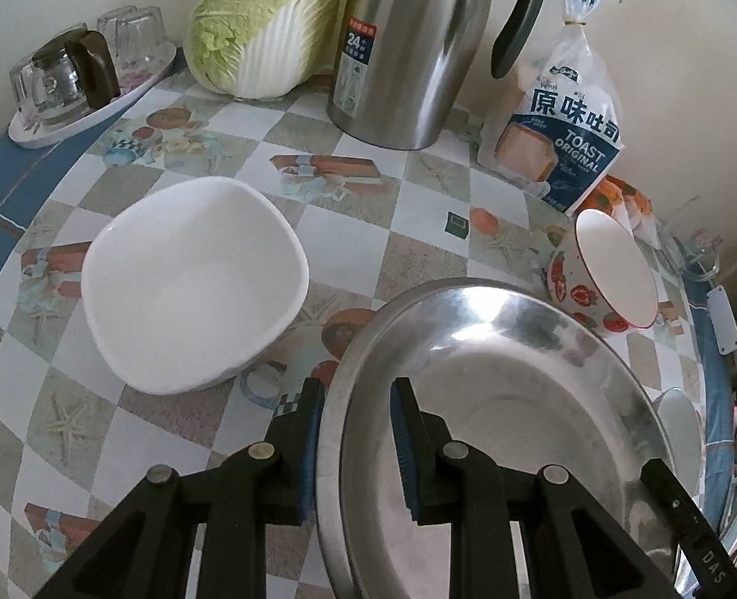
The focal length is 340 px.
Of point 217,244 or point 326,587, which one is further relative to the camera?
point 217,244

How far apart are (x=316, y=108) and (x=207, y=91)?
132mm

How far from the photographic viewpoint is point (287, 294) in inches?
5.80

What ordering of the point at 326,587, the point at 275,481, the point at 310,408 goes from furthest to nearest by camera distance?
1. the point at 326,587
2. the point at 310,408
3. the point at 275,481

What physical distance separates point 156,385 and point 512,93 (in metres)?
0.341

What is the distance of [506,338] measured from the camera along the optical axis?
0.621 feet

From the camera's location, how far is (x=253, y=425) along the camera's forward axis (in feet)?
0.555

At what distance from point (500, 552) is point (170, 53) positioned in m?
0.555

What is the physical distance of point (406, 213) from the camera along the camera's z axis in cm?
26.4

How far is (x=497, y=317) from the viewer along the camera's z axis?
0.613 ft

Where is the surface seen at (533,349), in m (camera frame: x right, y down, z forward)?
(0.104, 0.031, 0.192)

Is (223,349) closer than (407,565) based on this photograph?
No

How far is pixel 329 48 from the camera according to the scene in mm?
275

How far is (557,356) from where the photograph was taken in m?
0.193

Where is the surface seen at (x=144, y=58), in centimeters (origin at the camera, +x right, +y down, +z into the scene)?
(-29.6, -32.7, 28.6)

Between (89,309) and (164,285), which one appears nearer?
(89,309)

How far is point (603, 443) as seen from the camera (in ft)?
0.565

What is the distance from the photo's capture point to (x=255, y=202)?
16.3cm

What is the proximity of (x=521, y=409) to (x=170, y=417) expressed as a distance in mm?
204

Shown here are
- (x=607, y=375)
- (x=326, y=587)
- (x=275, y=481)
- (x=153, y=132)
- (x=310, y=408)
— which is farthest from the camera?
(x=153, y=132)

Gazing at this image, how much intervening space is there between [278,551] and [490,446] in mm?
129

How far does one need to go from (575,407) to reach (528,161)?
0.236 meters

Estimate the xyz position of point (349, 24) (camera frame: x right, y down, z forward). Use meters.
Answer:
(-0.014, -0.235, 0.216)
